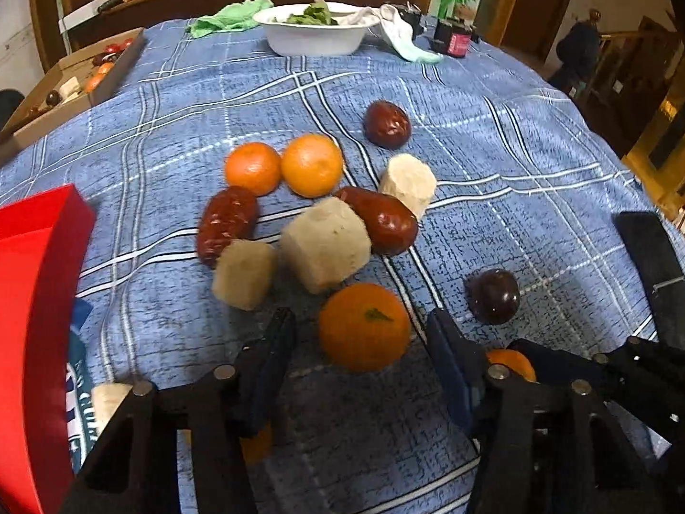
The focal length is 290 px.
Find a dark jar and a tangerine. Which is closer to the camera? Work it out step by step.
Dark jar: at (452, 40), depth ≈ 35.6 cm
Tangerine: at (364, 325), depth ≈ 10.3 cm
Comparison: 10.3 < 35.6
Answer: tangerine
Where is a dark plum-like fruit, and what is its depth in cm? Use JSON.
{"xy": [494, 295], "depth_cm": 12.8}
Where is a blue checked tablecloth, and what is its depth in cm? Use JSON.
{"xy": [505, 164], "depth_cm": 22.4}
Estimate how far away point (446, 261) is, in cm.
15.7
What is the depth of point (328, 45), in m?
0.268
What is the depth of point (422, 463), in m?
0.095
